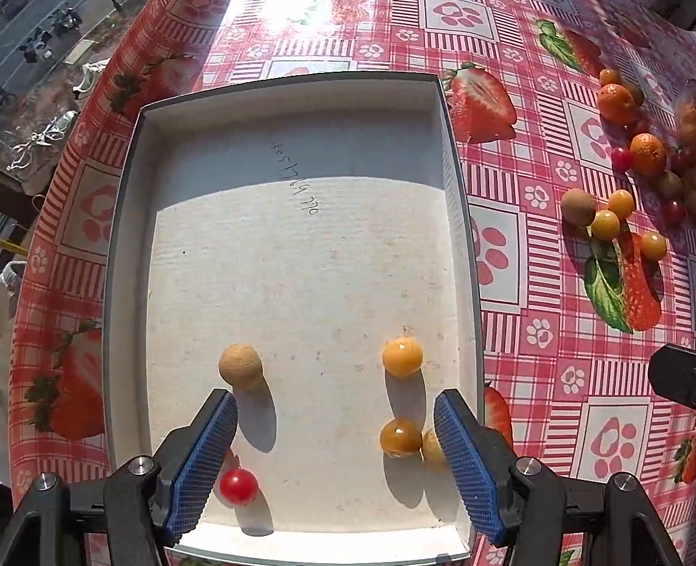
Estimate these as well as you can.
Operator: Find out if the tan longan at (240, 365) is farther than 13 cm from the camera
Write 1 for yes and 0 for no.
Robot: 1
Operator: Using depth, how far is the red cherry tomato at (237, 486) from the white shallow box at (129, 252)?
Robot: 16.0 cm.
Operator: What is the true 3D distance from pixel (296, 380) to the tan longan at (240, 365)?
Robot: 3.4 cm.
